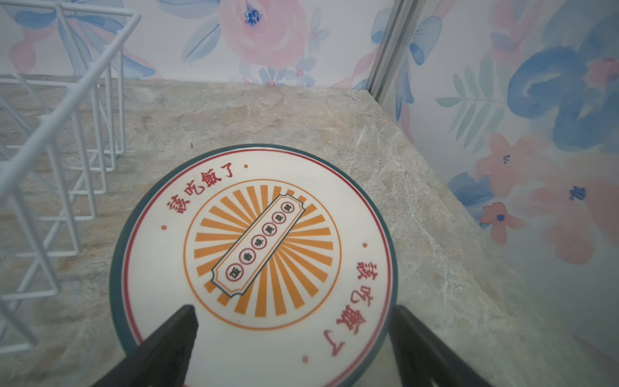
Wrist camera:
Input: Would moving the gripper 5.3 cm in its pointing direction leave it still before the orange sunburst at column 260, row 298?
Output: no
Input: From the wrist camera view, is the orange sunburst at column 260, row 298 on the gripper's left side?
Output: yes
